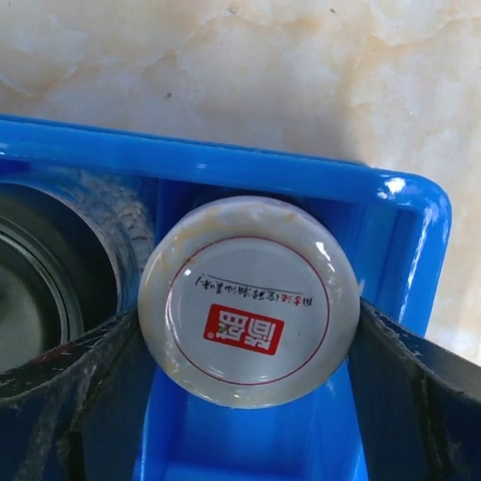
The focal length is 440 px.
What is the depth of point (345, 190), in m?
0.124
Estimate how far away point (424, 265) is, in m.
0.130
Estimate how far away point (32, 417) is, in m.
0.064
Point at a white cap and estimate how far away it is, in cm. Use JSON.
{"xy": [250, 295], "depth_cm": 11.7}
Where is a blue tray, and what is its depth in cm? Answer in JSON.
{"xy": [371, 202], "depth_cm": 12.5}
